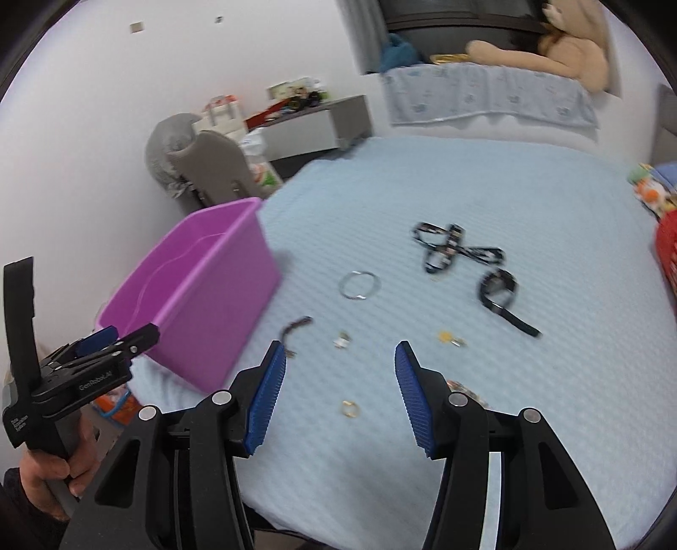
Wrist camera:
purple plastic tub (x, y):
(199, 313)
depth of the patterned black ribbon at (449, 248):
46.4 centimeters
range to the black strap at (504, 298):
37.3 centimeters
